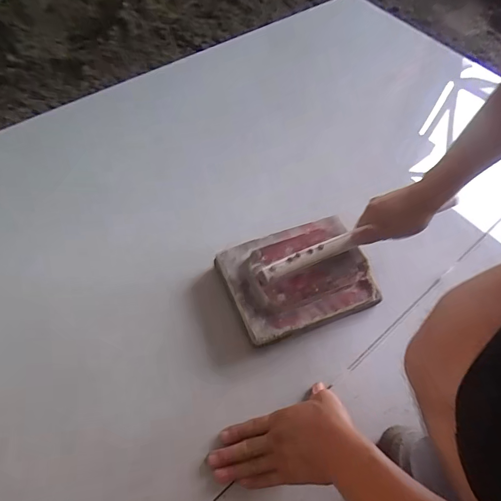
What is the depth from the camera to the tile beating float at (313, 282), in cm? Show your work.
Edge pixels: (232, 302), (364, 254)
Actual span across the line of sight ≈ 20.9 cm
Span in pixels = √((364 - 232)² + (302 - 254)²) = 140 px
Focal length ≈ 370 px
Depth = focal length · actual span / span in pixels = 370 · 20.9 / 140 = 55.2 cm
